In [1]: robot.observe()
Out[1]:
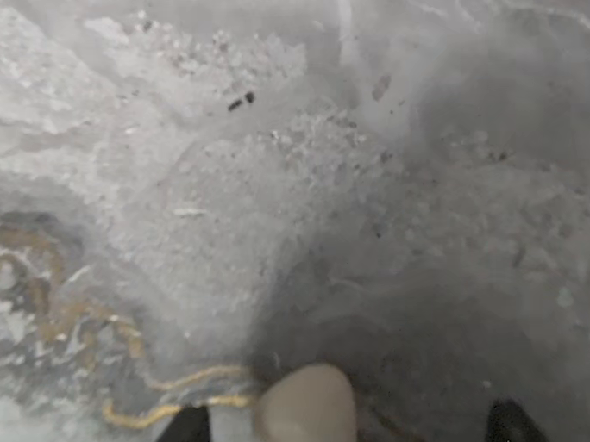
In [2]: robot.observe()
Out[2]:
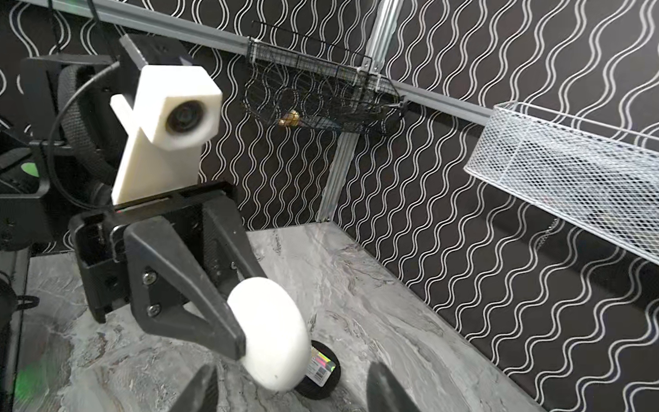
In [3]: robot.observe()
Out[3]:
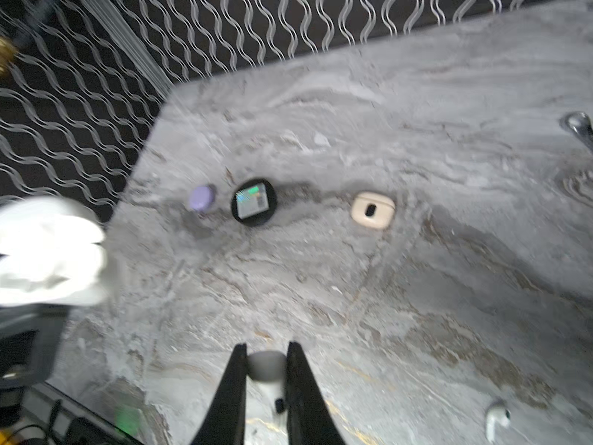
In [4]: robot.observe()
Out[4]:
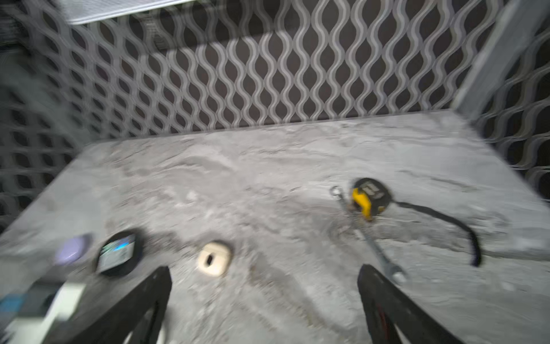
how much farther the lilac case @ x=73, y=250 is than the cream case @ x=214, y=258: 6.1 centimeters
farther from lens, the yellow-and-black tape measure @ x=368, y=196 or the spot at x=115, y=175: the spot at x=115, y=175
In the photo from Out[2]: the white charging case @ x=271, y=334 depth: 13.1 centimeters
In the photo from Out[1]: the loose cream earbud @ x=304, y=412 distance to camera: 11.2 centimeters
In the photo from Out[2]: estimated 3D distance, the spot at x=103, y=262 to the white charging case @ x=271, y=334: 10.4 centimeters
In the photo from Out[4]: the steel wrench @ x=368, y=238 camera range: 32.9 centimeters
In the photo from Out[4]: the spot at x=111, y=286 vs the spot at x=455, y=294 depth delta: 7.7 centimeters
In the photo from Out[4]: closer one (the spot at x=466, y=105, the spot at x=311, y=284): the spot at x=311, y=284
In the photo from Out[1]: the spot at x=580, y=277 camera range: 10.8 centimeters
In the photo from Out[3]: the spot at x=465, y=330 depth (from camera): 30.0 centimeters
